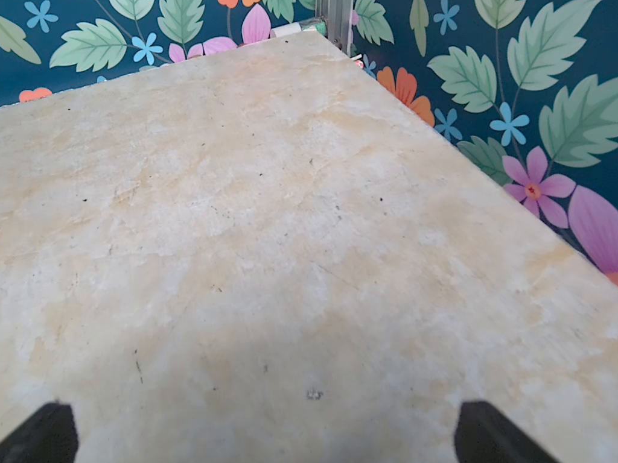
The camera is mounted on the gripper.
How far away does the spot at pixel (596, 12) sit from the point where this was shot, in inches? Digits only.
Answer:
10.0
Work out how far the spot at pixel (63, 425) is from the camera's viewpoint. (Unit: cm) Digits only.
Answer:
8.7
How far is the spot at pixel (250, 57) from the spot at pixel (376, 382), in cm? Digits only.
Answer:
34.8
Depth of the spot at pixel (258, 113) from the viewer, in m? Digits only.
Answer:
0.359
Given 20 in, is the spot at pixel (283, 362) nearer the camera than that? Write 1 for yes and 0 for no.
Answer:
1
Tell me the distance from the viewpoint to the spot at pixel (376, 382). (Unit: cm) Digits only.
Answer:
20.6
